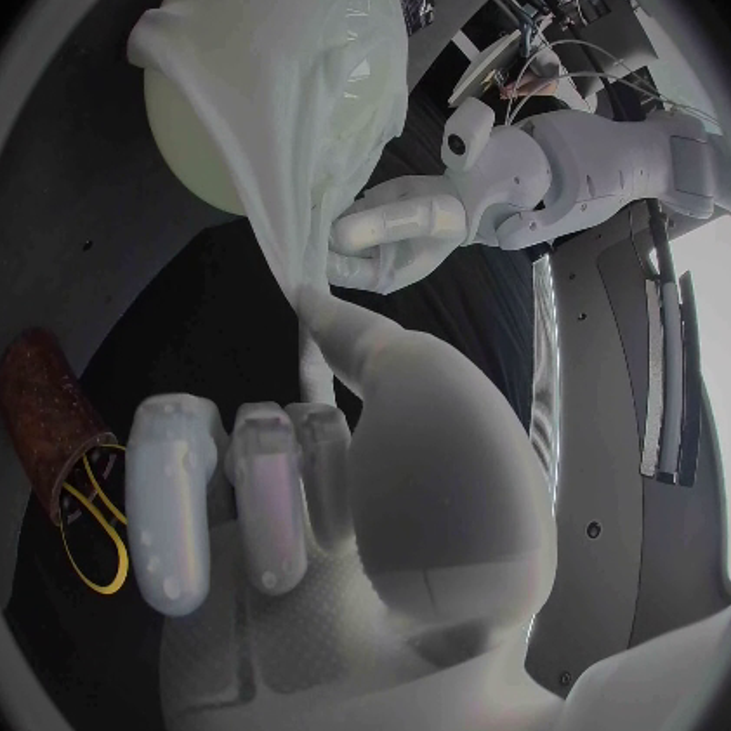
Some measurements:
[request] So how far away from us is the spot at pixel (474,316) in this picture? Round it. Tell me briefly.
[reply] Approximately 118 centimeters.
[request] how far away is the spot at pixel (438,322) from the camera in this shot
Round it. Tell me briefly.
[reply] Estimated at 99 centimeters.
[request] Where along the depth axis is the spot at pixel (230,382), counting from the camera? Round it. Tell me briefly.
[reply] The camera is 48 centimeters from the spot at pixel (230,382).
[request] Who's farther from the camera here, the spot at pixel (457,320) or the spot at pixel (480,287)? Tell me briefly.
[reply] That would be the spot at pixel (480,287).
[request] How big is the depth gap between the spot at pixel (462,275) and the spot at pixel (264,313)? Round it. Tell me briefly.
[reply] The gap is 65 centimeters.
